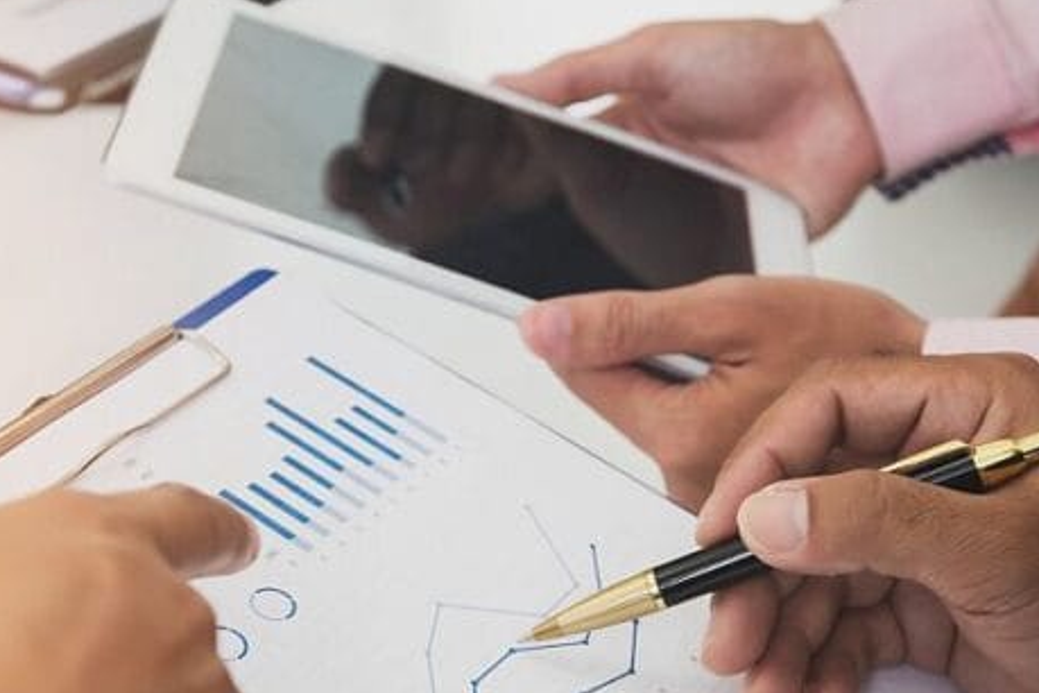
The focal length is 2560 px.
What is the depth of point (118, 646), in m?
0.52
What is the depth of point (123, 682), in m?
0.52
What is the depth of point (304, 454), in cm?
70.2
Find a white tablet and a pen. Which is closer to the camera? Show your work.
White tablet: pixel (426, 166), depth ≈ 80.6 cm
Pen: pixel (748, 565), depth ≈ 65.8 cm
Compare the depths: 65.8 < 80.6
Answer: pen
